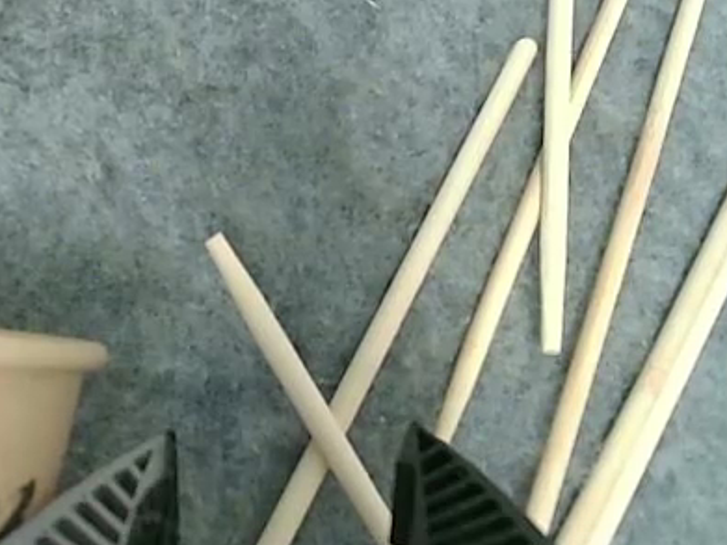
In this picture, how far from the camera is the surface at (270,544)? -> 6 inches
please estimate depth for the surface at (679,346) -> 8 inches
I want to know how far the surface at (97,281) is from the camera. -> 6 inches
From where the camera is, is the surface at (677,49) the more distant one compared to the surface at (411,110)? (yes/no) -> yes
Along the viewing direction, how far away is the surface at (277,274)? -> 7 inches
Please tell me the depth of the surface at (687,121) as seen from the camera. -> 8 inches
